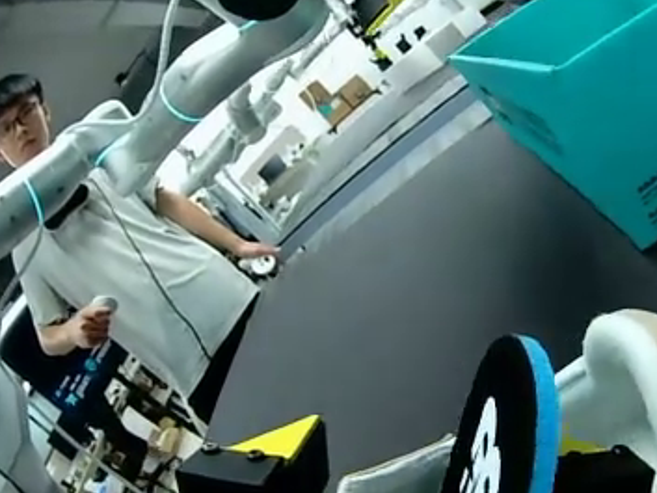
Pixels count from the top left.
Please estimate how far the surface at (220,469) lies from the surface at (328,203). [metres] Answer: 1.131 metres.
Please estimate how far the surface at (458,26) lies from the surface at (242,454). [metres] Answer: 2.273 metres.
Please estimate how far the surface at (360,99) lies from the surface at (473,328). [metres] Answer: 4.248 metres.
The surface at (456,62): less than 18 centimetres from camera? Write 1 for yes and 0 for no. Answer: 0
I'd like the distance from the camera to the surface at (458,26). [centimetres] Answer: 183.6 centimetres.
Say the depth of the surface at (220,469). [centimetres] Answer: 7.5 centimetres.
